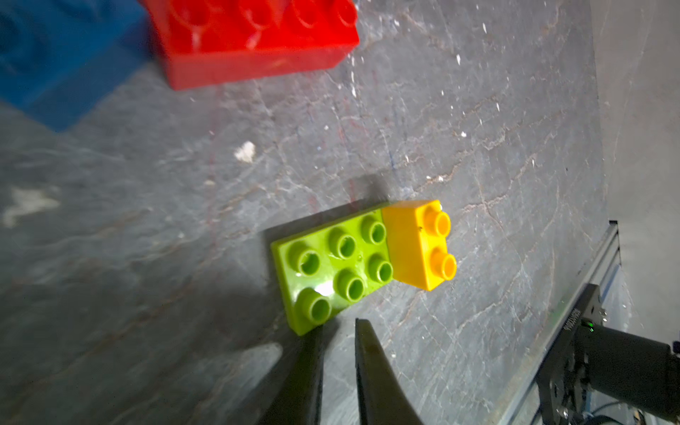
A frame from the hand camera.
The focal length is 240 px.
- Suppose the lime green brick at (334, 264) got nudged directly toward the blue brick at (74, 46). Would it move to the left or right in the image?
= left
- Turning the picture a quarter turn counterclockwise, is the blue brick at (74, 46) then above or below the lime green brick at (334, 264)?
= below
- Adding atmospheric haze in post, where far objects fade toward gray, which of the blue brick at (74, 46) or the lime green brick at (334, 264) would keep more of its original color?
= the blue brick
